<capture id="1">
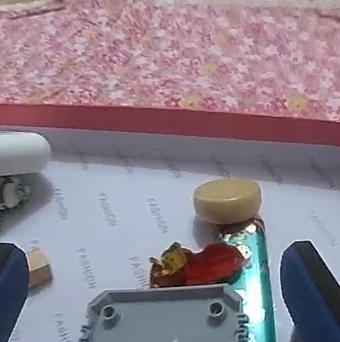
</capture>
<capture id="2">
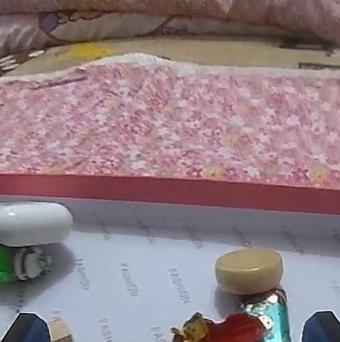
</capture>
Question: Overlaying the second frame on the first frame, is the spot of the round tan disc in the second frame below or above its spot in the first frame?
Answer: below

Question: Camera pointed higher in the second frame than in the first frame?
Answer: yes

